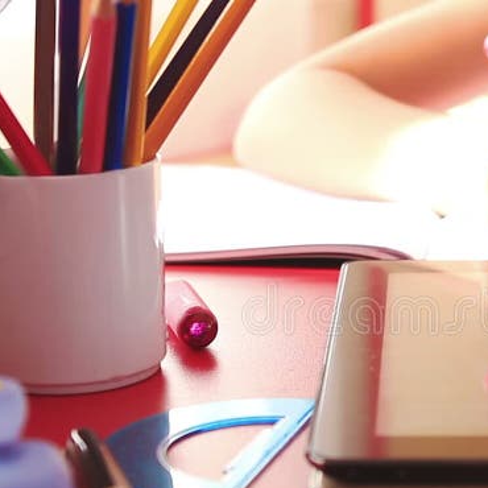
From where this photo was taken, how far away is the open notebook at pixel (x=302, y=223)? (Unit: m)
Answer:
0.962 metres
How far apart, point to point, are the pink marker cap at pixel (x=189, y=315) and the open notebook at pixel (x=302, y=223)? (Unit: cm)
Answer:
19.6 centimetres
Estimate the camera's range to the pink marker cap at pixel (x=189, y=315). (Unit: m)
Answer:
0.776 metres
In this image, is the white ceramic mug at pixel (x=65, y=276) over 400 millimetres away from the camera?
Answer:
Yes
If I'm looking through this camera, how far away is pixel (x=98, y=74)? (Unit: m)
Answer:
0.652 metres
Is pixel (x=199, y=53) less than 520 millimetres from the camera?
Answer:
No
